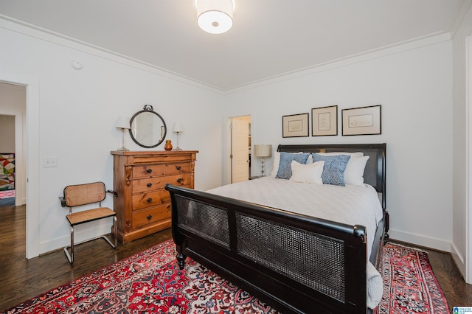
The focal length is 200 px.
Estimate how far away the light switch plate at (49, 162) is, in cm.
255.1
